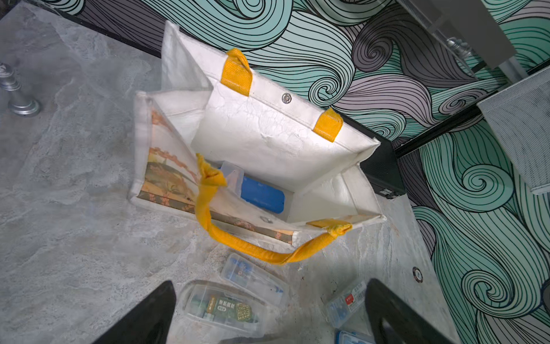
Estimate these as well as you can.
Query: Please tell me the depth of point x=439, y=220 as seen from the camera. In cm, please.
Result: 70.1 cm
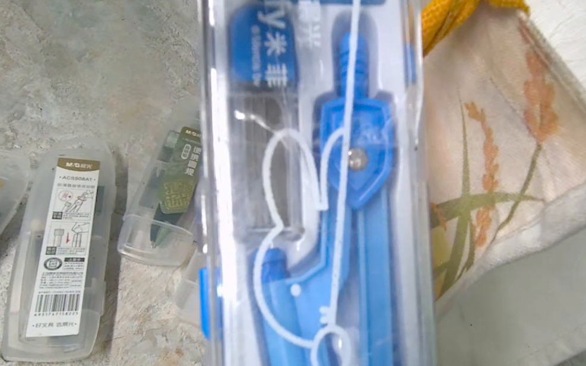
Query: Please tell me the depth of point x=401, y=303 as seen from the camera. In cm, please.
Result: 8.8 cm
